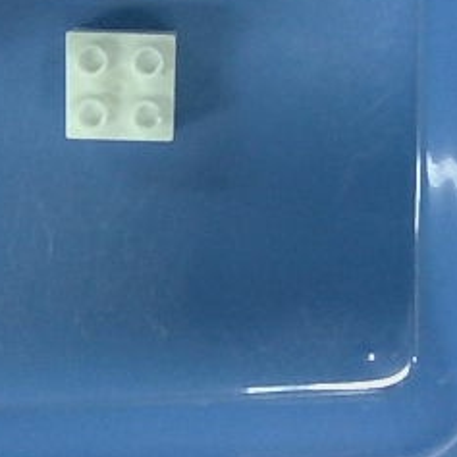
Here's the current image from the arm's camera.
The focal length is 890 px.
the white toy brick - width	3.2 cm
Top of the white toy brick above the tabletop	2.4 cm
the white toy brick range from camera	26.2 cm
